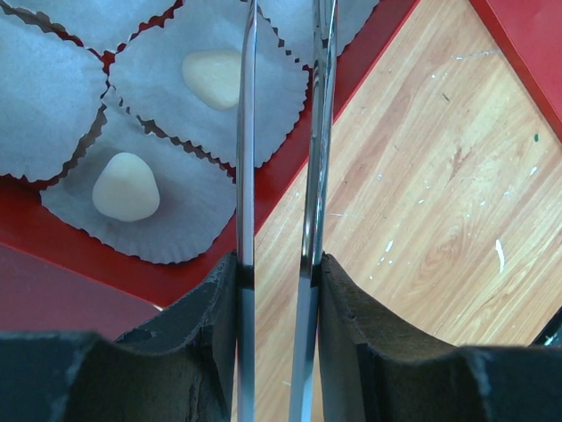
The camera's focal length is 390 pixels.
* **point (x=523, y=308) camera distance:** 341 mm.
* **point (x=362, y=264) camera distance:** 274 mm.
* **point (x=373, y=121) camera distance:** 236 mm.
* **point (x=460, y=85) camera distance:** 243 mm.
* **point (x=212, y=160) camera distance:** 195 mm.
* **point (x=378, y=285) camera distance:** 285 mm.
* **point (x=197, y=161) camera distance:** 199 mm.
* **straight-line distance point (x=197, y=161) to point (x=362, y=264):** 141 mm.
